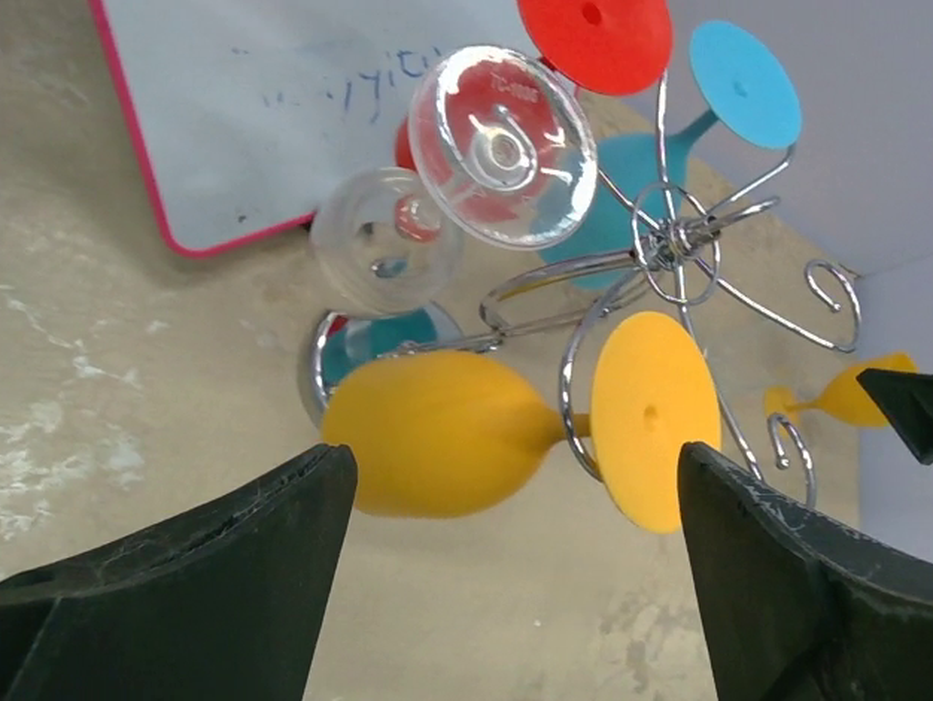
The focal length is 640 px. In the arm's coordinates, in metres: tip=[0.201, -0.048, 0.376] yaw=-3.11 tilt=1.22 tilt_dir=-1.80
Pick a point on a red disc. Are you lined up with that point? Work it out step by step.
Red disc: pixel (596, 26)
Where the gripper would land if it went straight down: (216, 519)
Offset right in the image ≈ 0.058 m
Offset up in the image ≈ 0.184 m
Image right, in the arm's axes = (cos(yaw), sin(yaw)) = (cos(-3.11), sin(-3.11)) = (-1.000, -0.032)
Image up, in the arm's axes = (-sin(yaw), cos(yaw)) = (0.032, -1.000)
Move = offset right × image right + offset up × image up = 0.058 × (-1.000, -0.032) + 0.184 × (0.032, -1.000) = (-0.052, -0.186) m
Goal = tip + move = (0.201, -0.048) + (-0.052, -0.186) = (0.149, -0.234) m
Distance to move = √((-0.052)² + (-0.186)²) = 0.193 m
Lined up (within 0.02 m)? 0.193 ≥ 0.02, so no
